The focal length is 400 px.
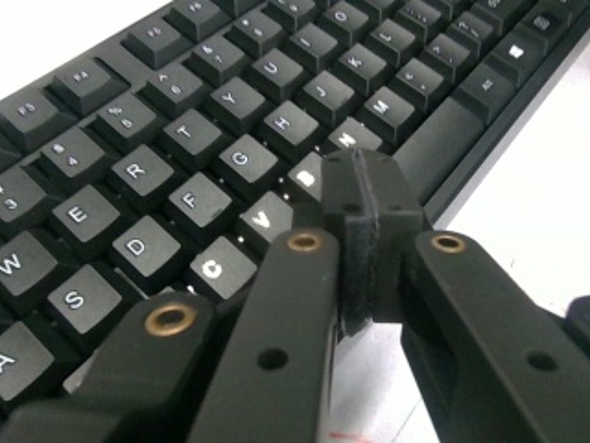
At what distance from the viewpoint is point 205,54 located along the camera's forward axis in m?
0.138

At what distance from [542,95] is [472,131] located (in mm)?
55

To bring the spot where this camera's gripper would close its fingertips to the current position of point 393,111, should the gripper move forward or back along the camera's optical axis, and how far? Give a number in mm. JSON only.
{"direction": "forward", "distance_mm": 24}

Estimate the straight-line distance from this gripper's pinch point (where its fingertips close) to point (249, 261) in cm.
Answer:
2.9

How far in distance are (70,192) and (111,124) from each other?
0.077 ft

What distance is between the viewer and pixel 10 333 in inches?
3.89

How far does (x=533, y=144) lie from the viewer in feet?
0.495

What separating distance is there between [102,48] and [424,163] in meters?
0.116

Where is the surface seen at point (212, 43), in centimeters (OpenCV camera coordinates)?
(-2.8, -6.2, 14.1)

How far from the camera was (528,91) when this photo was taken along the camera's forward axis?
0.472ft

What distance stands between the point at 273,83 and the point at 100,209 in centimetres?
6.6

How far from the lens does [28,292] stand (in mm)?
103

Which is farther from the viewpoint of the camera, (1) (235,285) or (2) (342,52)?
(2) (342,52)

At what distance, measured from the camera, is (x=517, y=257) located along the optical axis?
0.427 ft

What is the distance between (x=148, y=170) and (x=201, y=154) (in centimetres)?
1.6

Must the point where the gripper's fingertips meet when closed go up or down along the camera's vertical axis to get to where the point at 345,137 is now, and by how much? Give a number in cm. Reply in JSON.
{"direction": "up", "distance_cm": 2.2}

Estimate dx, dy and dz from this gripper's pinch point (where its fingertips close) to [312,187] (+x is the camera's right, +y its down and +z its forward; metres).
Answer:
(-0.008, -0.005, 0.011)

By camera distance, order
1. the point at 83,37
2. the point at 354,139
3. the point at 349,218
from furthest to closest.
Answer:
the point at 83,37, the point at 354,139, the point at 349,218

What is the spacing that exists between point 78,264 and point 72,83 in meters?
0.060

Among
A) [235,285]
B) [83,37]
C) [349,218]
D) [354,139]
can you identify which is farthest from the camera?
[83,37]

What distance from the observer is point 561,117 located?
0.517 feet

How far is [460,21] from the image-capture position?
152 mm

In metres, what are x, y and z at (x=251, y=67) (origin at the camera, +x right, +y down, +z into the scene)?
(-0.014, -0.052, 0.137)

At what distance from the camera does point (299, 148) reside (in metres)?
0.125

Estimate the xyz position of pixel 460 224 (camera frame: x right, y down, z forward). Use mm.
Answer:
(58, 1, 135)

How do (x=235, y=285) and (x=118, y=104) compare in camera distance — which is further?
(x=118, y=104)
